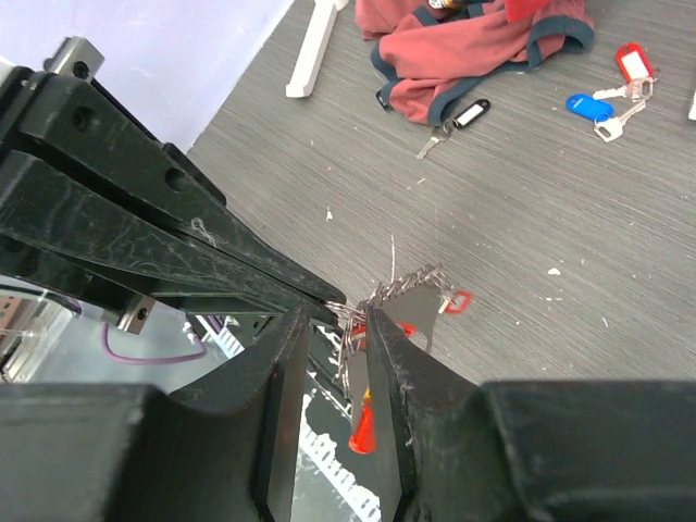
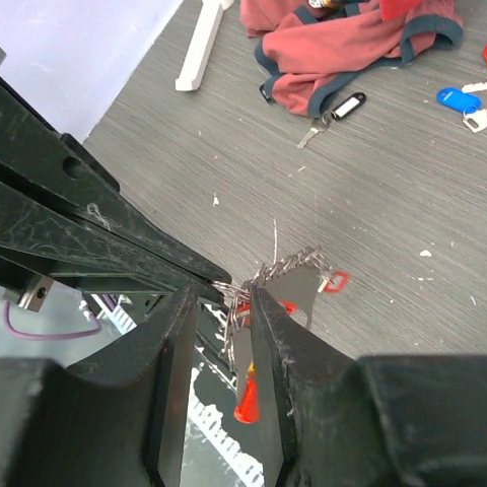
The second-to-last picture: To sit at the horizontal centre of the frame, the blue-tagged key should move left.
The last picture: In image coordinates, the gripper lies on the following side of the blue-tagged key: left.
